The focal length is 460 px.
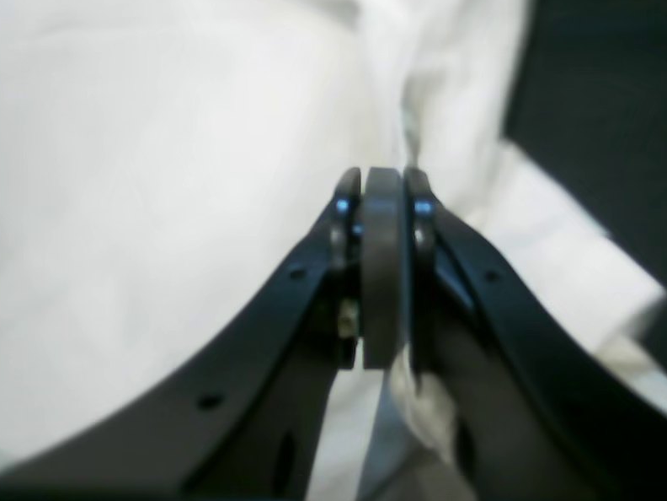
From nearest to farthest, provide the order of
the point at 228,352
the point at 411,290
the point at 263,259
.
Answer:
the point at 228,352
the point at 411,290
the point at 263,259

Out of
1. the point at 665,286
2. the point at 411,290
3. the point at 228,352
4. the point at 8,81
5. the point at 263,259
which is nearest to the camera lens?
the point at 228,352

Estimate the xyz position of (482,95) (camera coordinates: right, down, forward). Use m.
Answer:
(0.050, -0.052, 0.149)

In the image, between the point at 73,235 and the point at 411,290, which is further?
the point at 73,235

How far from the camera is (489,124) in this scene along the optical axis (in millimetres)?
145

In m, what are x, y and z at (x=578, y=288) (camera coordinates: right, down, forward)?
(0.074, 0.012, 0.131)

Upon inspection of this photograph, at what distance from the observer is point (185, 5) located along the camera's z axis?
208 millimetres

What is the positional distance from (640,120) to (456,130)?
0.188ft

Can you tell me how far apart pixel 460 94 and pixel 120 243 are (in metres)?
0.15

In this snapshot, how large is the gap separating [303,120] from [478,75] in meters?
0.07

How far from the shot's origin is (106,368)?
7.63 inches

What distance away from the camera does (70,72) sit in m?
0.23

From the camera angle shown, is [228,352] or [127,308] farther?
[127,308]

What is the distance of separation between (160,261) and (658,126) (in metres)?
0.18

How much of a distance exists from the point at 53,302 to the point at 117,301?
0.03m

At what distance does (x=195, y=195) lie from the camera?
191 mm

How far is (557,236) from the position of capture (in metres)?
0.14

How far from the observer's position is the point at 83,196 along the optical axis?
21.4 centimetres

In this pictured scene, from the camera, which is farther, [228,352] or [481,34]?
[481,34]

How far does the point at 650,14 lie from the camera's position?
5.28 inches

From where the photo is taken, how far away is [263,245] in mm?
177

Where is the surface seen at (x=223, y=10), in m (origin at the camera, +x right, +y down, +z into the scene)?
(-0.045, -0.101, 0.199)
